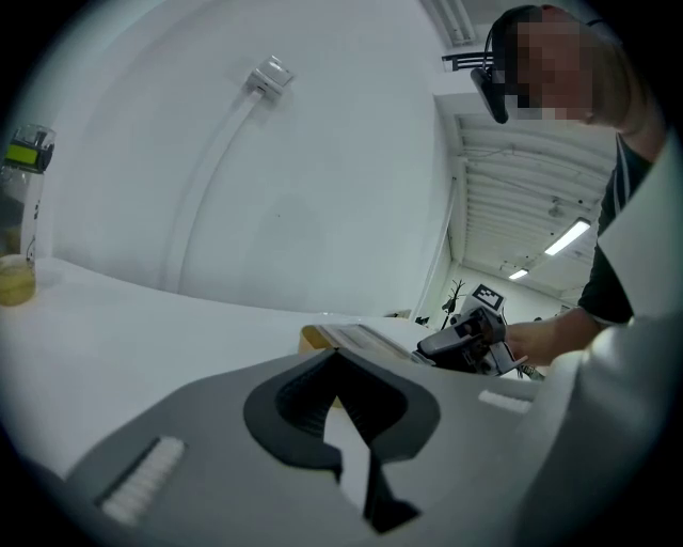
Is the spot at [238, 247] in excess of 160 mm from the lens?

Yes.

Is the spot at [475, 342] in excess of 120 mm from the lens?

Yes.

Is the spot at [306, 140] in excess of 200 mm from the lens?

Yes.

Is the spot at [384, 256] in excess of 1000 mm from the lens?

No.

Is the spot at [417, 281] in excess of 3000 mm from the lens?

No.

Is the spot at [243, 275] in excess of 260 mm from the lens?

Yes.

